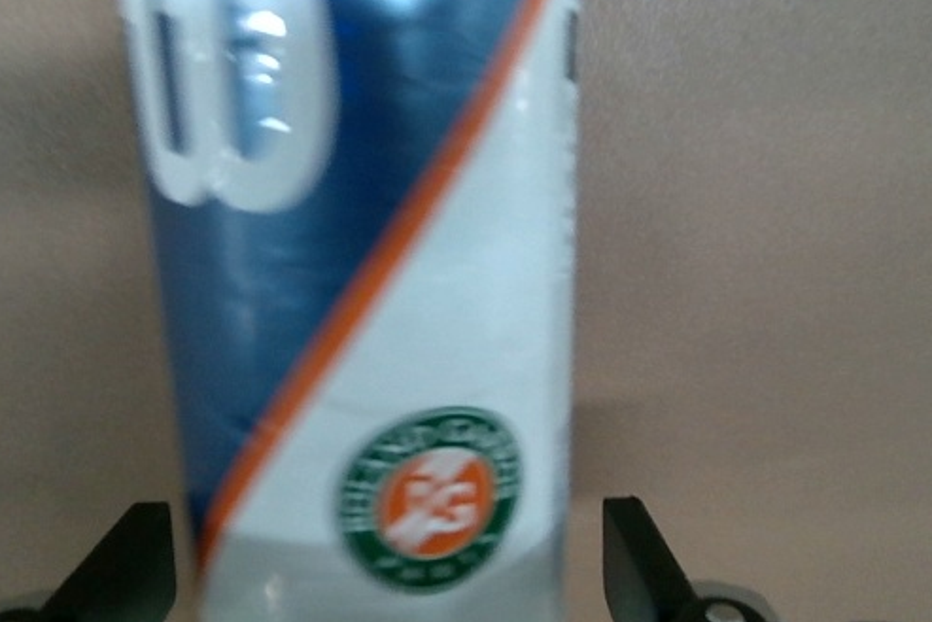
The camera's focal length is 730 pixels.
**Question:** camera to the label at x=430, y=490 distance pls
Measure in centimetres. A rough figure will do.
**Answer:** 11 centimetres

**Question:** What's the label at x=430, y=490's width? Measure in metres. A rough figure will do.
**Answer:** 0.03 metres

